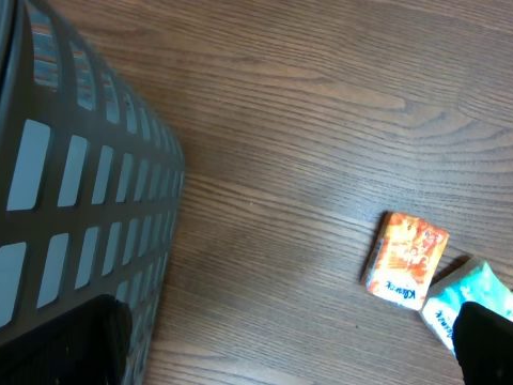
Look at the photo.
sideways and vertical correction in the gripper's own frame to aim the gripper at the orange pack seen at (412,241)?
right: 10.9 cm and down: 9.9 cm
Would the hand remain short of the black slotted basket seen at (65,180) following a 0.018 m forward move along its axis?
yep
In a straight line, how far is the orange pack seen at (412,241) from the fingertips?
23.7 cm
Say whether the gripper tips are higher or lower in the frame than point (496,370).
higher
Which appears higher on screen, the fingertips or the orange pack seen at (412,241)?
the orange pack seen at (412,241)
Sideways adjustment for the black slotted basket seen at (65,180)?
left: 7.8 cm
